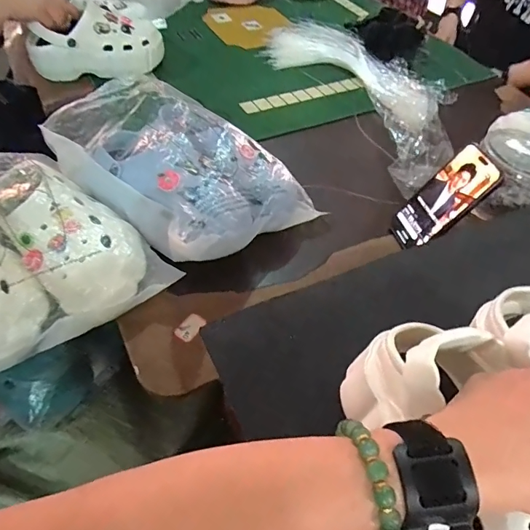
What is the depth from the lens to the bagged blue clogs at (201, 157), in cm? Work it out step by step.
Opposite edges: (42, 127), (325, 214)
Real size parallel to the image plane ≈ 41.7 cm
Size in the image = √((325 − 42)² + (214 − 127)²) = 296 px
Focal length ≈ 440 px
Distance from the camera = focal length × real size ÷ size in the image = 440 × 41.7 ÷ 296 = 62.0 cm
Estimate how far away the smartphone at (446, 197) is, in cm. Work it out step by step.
Opposite edges: (398, 244), (489, 159)
Real size parallel to the image plane ≈ 17.4 cm
Size in the image = √((489 − 398)² + (244 − 159)²) = 125 px
Distance from the camera = focal length × real size ÷ size in the image = 440 × 17.4 ÷ 125 = 61.2 cm
